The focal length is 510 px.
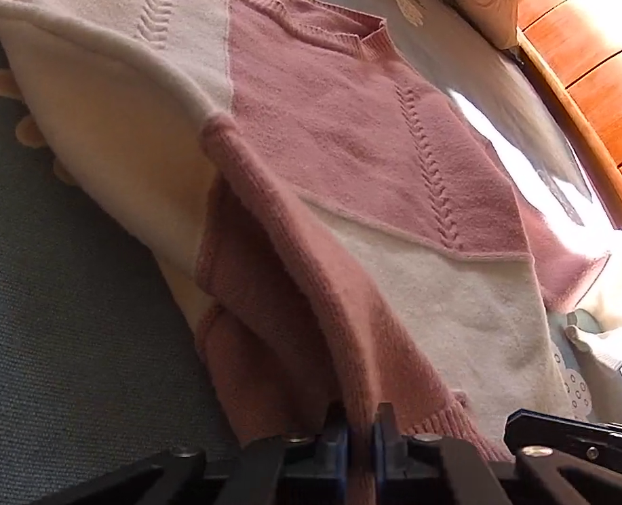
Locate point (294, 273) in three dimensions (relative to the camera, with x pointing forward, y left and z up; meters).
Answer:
(0.139, 0.005, -0.006)

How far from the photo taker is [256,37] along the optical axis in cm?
34.0

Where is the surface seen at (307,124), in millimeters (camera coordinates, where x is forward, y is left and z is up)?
(314, 3, 81)

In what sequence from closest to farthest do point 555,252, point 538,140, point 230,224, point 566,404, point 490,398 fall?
point 230,224 < point 490,398 < point 566,404 < point 555,252 < point 538,140

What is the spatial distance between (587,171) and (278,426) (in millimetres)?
998

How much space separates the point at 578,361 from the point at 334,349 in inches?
14.67

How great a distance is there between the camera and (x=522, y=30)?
117.6 cm

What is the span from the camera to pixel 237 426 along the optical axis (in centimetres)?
16.7

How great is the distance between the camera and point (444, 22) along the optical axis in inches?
32.27

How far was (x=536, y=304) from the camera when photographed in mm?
337

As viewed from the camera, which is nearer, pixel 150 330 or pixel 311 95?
pixel 150 330

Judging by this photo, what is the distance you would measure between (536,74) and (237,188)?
1181 millimetres

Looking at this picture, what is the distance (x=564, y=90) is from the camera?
102.1 cm

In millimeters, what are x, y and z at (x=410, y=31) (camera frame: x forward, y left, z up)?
(621, -126, 298)

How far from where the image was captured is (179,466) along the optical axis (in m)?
0.09

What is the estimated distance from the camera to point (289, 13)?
15.39 inches

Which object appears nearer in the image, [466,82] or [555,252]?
[555,252]

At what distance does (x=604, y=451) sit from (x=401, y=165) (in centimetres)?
23.9

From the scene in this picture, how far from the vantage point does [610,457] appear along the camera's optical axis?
0.17 m

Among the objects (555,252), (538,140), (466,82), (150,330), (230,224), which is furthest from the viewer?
(538,140)

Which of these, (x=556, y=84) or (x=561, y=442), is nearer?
(x=561, y=442)

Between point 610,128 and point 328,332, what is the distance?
40.86 inches
